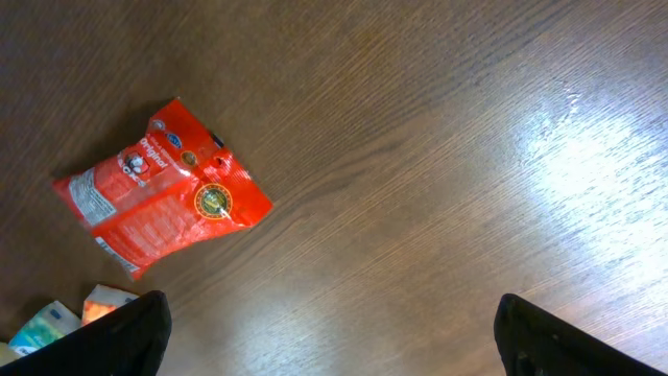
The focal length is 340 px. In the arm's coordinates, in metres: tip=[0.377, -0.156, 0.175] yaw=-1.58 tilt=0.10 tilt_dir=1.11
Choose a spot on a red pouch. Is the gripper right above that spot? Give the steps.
Red pouch: at (170, 194)
Spot straight below the gripper: (352, 143)
Offset right in the image ≈ -0.135 m
Offset up in the image ≈ -0.034 m
Image right, in the arm's axes = (cos(yaw), sin(yaw)) = (cos(-1.58), sin(-1.58)) = (-0.009, -1.000)
Image up, in the arm's axes = (-sin(yaw), cos(yaw)) = (1.000, -0.009)
Move = offset right × image right + offset up × image up = -0.135 × (-0.009, -1.000) + (-0.034) × (1.000, -0.009) = (-0.033, 0.135) m
Target = tip + move = (0.377, -0.156) + (-0.033, 0.135) = (0.344, -0.021) m
Length of the move = √((-0.033)² + 0.135²) = 0.139 m
Lined up (within 0.02 m)? 0.139 ≥ 0.02, so no
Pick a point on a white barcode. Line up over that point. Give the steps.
White barcode: at (128, 265)
Spot straight below the gripper: (352, 143)
Offset right in the image ≈ -0.190 m
Offset up in the image ≈ -0.107 m
Image right, in the arm's axes = (cos(yaw), sin(yaw)) = (cos(-1.58), sin(-1.58)) = (-0.009, -1.000)
Image up, in the arm's axes = (-sin(yaw), cos(yaw)) = (1.000, -0.009)
Move = offset right × image right + offset up × image up = -0.190 × (-0.009, -1.000) + (-0.107) × (1.000, -0.009) = (-0.105, 0.191) m
Target = tip + move = (0.377, -0.156) + (-0.105, 0.191) = (0.272, 0.035) m
Length of the move = √((-0.105)² + 0.191²) = 0.218 m
Lined up already (within 0.02 m)? 0.218 ≥ 0.02, so no
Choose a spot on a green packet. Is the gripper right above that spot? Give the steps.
Green packet: at (54, 323)
Spot straight below the gripper: (352, 143)
Offset right in the image ≈ -0.302 m
Offset up in the image ≈ -0.195 m
Image right, in the arm's axes = (cos(yaw), sin(yaw)) = (cos(-1.58), sin(-1.58)) = (-0.009, -1.000)
Image up, in the arm's axes = (-sin(yaw), cos(yaw)) = (1.000, -0.009)
Move = offset right × image right + offset up × image up = -0.302 × (-0.009, -1.000) + (-0.195) × (1.000, -0.009) = (-0.192, 0.304) m
Target = tip + move = (0.377, -0.156) + (-0.192, 0.304) = (0.185, 0.148) m
Length of the move = √((-0.192)² + 0.304²) = 0.360 m
Lined up (within 0.02 m)? 0.360 ≥ 0.02, so no
